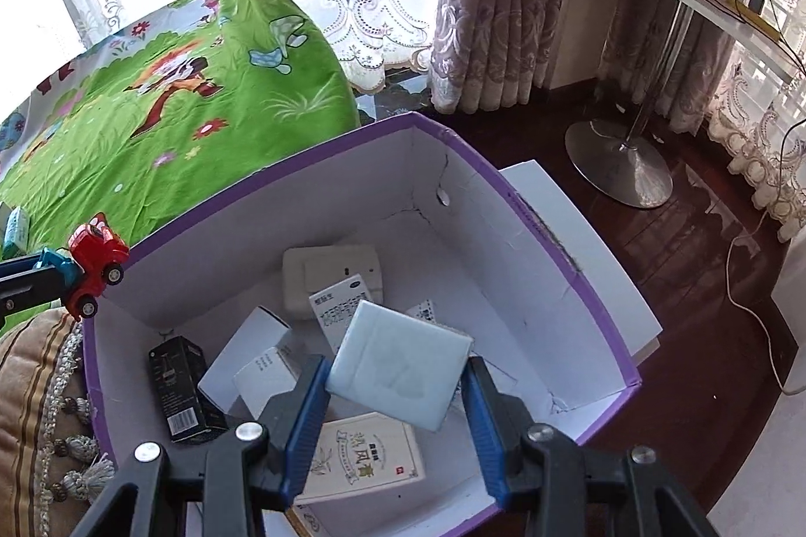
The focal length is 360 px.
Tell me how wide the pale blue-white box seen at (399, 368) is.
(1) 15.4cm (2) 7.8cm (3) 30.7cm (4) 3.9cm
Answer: 4
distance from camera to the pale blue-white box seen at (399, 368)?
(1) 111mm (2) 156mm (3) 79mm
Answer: 1
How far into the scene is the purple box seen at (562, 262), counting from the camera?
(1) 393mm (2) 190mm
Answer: 2
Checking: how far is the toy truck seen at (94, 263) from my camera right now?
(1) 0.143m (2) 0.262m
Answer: 1
